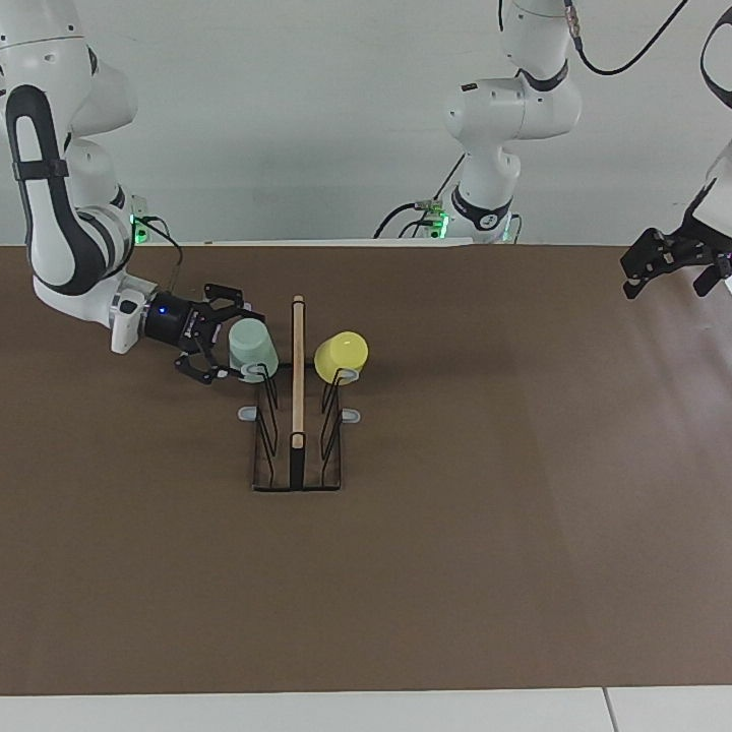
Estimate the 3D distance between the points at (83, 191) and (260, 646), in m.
0.89
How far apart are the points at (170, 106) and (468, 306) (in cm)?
100.6
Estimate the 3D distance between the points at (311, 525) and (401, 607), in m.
0.17
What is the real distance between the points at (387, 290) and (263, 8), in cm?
79.8
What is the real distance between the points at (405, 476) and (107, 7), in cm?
127.1
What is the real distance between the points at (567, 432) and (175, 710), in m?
0.71
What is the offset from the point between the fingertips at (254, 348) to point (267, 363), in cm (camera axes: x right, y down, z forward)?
2.1, 2.3, -2.5
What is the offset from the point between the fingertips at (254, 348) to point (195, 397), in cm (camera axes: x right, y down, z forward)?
-10.4, 7.9, 8.7
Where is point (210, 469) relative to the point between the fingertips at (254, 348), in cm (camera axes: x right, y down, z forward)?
-6.8, 18.6, 1.0
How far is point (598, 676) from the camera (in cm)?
79.7
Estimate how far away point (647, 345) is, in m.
1.12
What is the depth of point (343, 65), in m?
1.60
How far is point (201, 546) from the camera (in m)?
0.89
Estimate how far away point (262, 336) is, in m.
0.92
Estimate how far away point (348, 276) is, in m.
1.21
